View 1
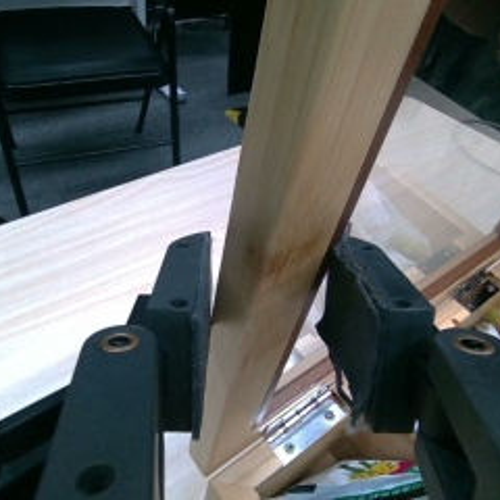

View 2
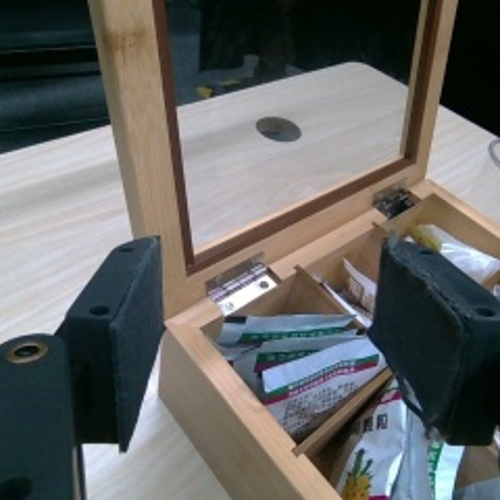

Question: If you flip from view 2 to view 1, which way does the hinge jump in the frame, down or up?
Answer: down

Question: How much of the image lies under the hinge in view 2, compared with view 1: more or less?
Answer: more

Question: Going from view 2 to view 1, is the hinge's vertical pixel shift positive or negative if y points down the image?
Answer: positive

